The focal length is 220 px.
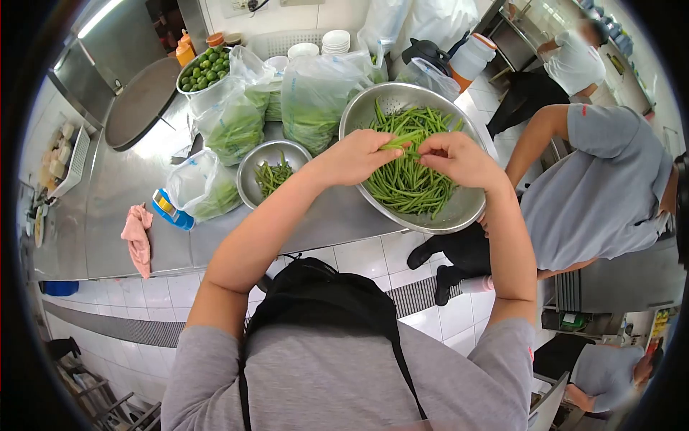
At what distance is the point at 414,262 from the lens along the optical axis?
140.1 centimetres

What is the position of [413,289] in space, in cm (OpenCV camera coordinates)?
(40.8, 53.3, 144.8)

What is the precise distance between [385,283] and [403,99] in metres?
1.157

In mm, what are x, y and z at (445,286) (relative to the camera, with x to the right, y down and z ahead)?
(610, 501, 1356)

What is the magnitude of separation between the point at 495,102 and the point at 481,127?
2213 millimetres

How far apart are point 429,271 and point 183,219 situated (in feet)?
4.653

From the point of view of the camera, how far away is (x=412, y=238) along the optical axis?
4.643 ft

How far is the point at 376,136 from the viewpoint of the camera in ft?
0.817

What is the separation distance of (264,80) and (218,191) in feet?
0.752

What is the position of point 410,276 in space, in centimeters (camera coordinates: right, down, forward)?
(35.6, 41.6, 137.2)

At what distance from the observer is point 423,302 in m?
1.461

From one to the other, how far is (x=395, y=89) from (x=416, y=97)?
6.9cm

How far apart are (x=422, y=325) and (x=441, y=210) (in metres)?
1.228

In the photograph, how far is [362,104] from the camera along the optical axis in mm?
400

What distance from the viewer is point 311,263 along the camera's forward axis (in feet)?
1.588

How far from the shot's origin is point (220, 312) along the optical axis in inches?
7.85

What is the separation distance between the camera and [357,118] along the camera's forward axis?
42.1cm

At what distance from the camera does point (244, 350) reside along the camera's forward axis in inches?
7.56
